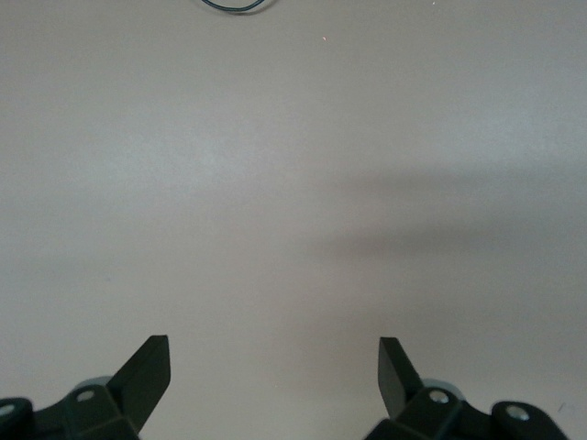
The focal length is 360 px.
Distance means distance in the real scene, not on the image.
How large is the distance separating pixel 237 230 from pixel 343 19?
35.5cm

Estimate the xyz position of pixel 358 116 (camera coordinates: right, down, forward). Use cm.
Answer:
(9.3, -16.2, 53.3)

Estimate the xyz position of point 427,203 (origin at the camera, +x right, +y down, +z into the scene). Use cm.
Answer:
(20.2, -3.2, 54.4)

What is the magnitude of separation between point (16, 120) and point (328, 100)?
0.496 m

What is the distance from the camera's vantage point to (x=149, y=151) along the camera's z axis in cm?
55.7

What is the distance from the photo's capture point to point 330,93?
1.744 feet

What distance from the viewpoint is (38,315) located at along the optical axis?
1.990 ft

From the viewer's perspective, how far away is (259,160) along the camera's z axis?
550 mm

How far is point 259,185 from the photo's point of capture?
0.555 meters

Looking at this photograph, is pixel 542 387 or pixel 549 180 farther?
pixel 542 387

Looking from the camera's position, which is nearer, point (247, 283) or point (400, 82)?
point (400, 82)

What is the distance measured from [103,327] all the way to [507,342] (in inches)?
26.41

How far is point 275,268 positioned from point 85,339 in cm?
35.5

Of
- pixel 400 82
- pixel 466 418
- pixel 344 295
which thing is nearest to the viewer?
pixel 466 418

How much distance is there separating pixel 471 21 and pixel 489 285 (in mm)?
395

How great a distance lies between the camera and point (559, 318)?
559 millimetres

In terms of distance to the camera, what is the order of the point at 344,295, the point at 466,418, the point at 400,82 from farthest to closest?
the point at 344,295
the point at 400,82
the point at 466,418

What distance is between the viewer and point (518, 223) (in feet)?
1.772

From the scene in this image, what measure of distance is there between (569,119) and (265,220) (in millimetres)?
471

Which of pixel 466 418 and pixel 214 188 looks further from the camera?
pixel 214 188

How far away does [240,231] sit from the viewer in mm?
567

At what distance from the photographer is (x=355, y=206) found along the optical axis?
1.811 feet

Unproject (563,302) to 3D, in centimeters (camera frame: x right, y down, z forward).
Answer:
(42.1, 12.3, 55.6)
